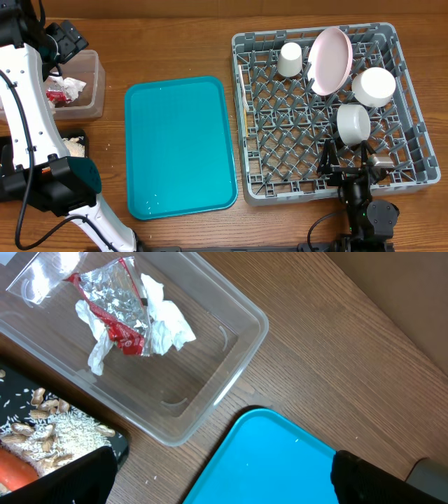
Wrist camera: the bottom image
The lateral offset of the black tray @ [120, 444] from the gripper fingertips is 14.9cm to the left.
To be level with the black tray @ [120, 444], the gripper must still advance 17.6cm.
